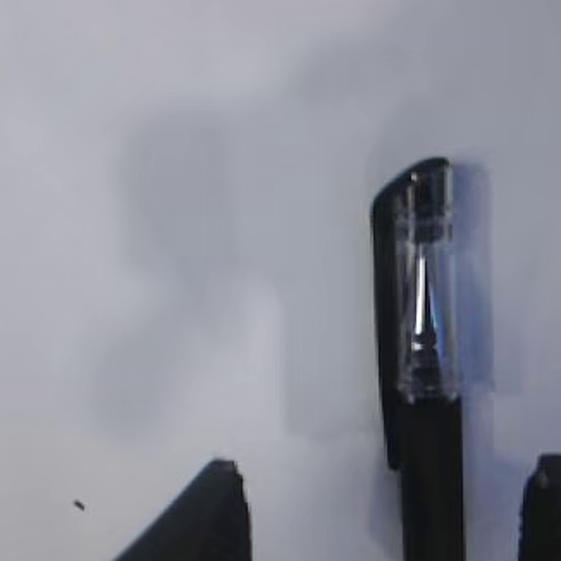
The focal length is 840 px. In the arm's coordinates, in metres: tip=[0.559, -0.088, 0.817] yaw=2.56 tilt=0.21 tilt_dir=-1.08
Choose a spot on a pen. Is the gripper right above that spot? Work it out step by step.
Pen: pixel (424, 372)
Spot straight below the gripper: (392, 438)
Gap right in the picture: about 0.005 m
Gap up in the picture: about 0.011 m
Picture right, in the arm's axes = (cos(yaw), sin(yaw)) = (cos(2.56), sin(2.56)) = (-0.836, 0.549)
Picture up, in the arm's axes = (-sin(yaw), cos(yaw)) = (-0.549, -0.836)
Move = gap right * picture right + gap up * picture up = 0.005 * (-0.836, 0.549) + 0.011 * (-0.549, -0.836) = (-0.010, -0.006) m
New position = tip + move = (0.559, -0.088) + (-0.010, -0.006) = (0.549, -0.094) m
Length of the move = sqrt((-0.010)^2 + (-0.006)^2) = 0.012 m
Lined up (within 0.02 m)? 0.012 < 0.02, so yes
